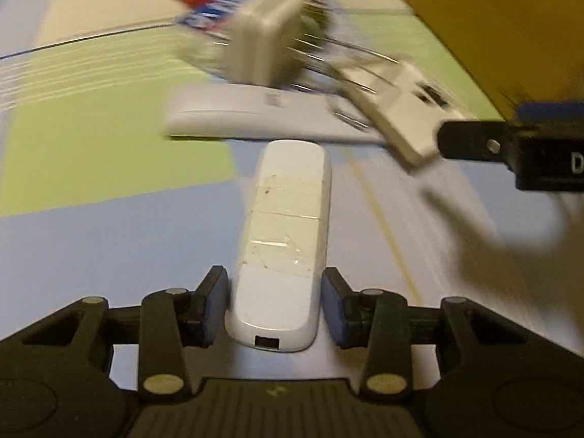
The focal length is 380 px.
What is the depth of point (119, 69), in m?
0.26
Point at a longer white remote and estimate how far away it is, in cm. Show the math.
Location: (280, 265)
Edges: (242, 236), (325, 253)
Apparent span = √((325 - 242)² + (253 - 236)²) = 85 px
Physical span ≈ 3.7 cm
Depth = focal length · physical span / apparent span = 380 · 3.7 / 85 = 16.5 cm
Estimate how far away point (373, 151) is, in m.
0.24
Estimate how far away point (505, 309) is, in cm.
18.0
